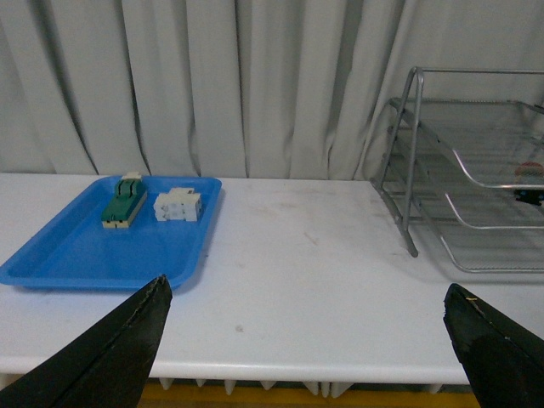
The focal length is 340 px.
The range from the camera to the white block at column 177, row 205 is 58.9 centimeters.
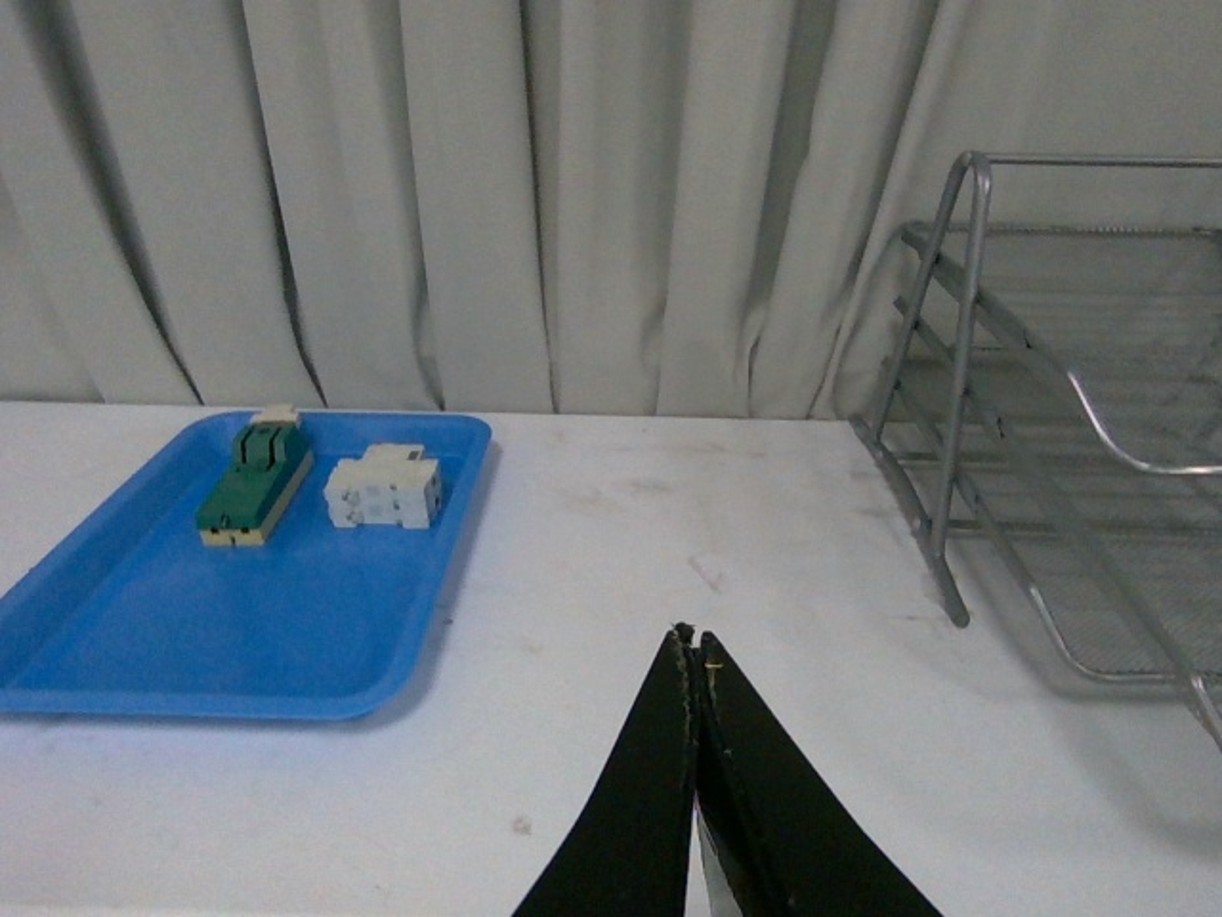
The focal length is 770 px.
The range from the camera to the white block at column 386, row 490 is 54.4 centimeters.
